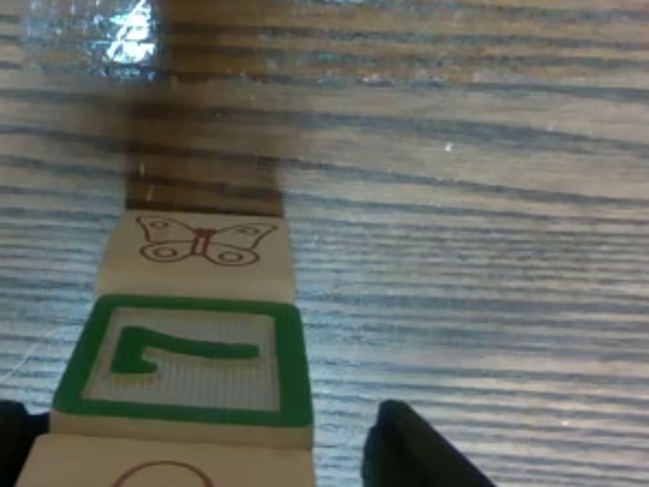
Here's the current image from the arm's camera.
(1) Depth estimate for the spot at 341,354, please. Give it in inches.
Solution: 5.8 in
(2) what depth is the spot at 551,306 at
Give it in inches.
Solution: 5.9 in
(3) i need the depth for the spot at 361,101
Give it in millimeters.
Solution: 128 mm
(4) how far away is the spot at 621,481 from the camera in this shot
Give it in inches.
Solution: 6.6 in
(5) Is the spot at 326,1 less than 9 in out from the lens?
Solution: yep
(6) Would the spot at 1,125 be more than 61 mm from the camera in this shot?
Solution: yep
